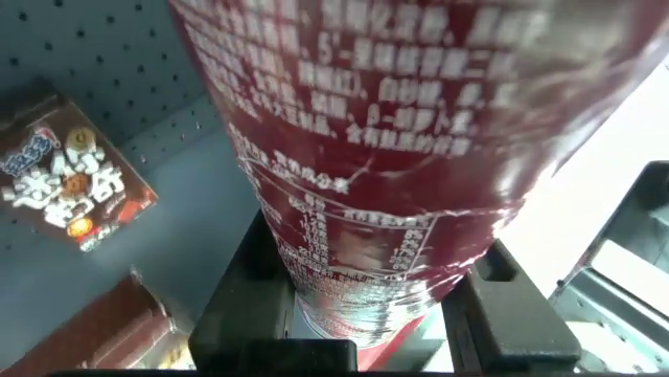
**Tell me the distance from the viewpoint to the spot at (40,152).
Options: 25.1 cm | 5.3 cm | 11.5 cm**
25.1 cm

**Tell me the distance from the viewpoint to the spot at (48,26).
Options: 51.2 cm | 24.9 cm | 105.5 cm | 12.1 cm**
24.9 cm

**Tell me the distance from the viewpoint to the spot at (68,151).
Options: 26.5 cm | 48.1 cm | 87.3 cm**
26.5 cm

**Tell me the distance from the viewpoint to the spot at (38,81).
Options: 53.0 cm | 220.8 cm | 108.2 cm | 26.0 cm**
26.0 cm

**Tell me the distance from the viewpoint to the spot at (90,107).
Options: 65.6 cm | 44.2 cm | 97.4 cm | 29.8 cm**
29.8 cm

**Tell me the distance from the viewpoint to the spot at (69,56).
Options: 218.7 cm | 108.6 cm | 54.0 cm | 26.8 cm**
26.8 cm

